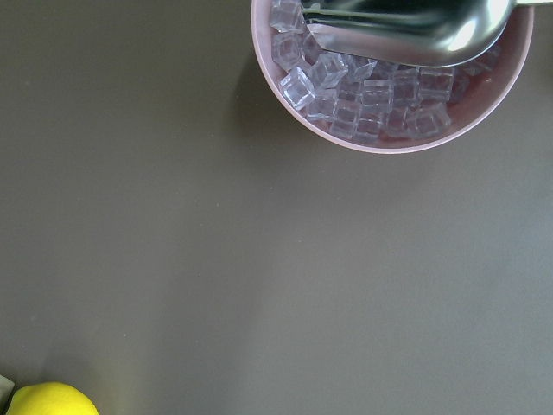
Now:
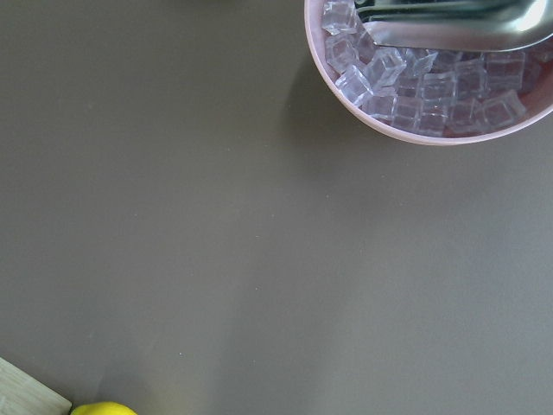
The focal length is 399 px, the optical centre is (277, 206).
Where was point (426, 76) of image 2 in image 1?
[366, 82]
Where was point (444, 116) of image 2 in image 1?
[380, 122]
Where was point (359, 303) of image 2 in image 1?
[296, 288]
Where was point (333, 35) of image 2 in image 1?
[280, 32]
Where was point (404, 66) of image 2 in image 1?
[346, 71]
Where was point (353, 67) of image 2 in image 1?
[297, 68]
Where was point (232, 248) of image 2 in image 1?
[176, 235]
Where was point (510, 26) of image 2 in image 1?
[442, 45]
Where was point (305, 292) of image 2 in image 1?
[247, 278]
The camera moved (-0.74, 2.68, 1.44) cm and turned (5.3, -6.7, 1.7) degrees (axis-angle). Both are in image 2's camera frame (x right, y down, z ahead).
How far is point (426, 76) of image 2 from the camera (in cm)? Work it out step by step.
Same point in image 1: (366, 82)
Lens distortion: small
Without the rotation = (366, 82) rotated by (-5.3, 6.7, -1.7) degrees = (410, 115)
Parallax in y = 115 - 76 = 39 px
Pixels from centre = 115 - 206 = -91 px
Depth = (focal length × move down - pixels from centre × move ahead) / parallax = (399 × 2.68 - (-91) × 1.44) / 39 = (1069.32 - (-131.04)) / 39 = 1200.36 / 39 = 30.8 cm
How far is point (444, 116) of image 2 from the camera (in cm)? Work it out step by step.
Same point in image 1: (380, 122)
Lens distortion: small
Without the rotation = (380, 122) rotated by (-5.3, 6.7, -1.7) degrees = (427, 154)
Parallax in y = 154 - 116 = 38 px
Pixels from centre = 154 - 206 = -52 px
Depth = (focal length × move down - pixels from centre × move ahead) / parallax = (399 × 2.68 - (-52) × 1.44) / 38 = (1069.32 - (-74.88)) / 38 = 1144.2 / 38 = 30.1 cm
